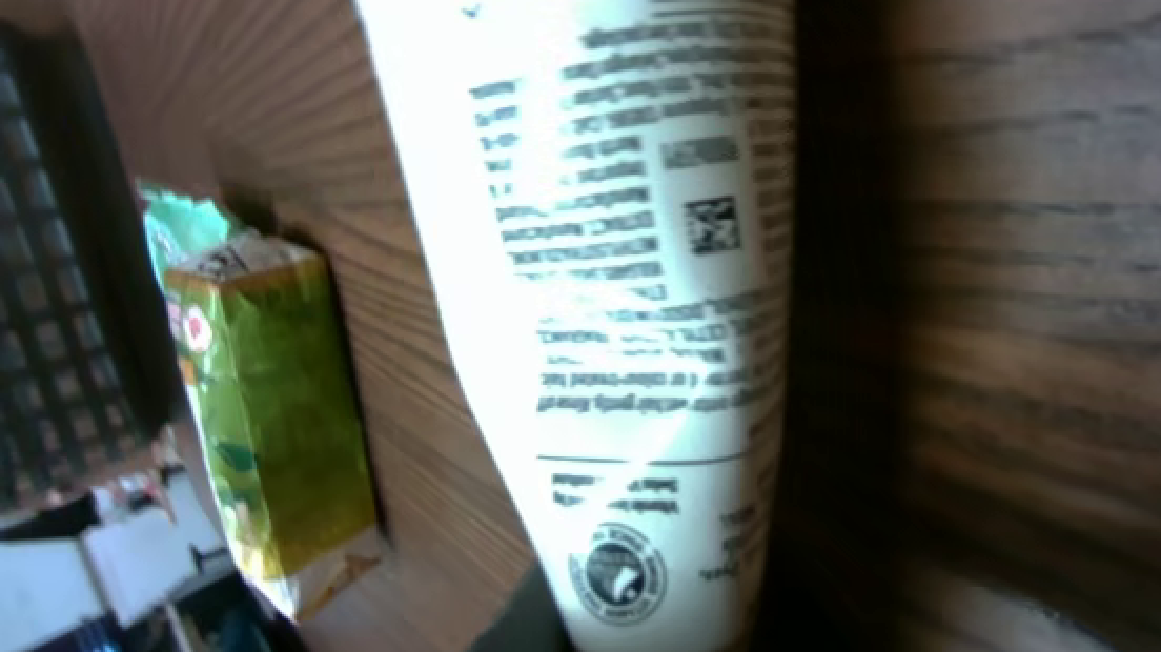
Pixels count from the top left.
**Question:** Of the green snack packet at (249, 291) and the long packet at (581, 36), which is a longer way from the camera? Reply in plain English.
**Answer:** When the green snack packet at (249, 291) and the long packet at (581, 36) are compared by camera distance, the farther is the green snack packet.

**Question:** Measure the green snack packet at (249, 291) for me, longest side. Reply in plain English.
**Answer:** The maximum extent of the green snack packet at (249, 291) is roughly 139 mm.

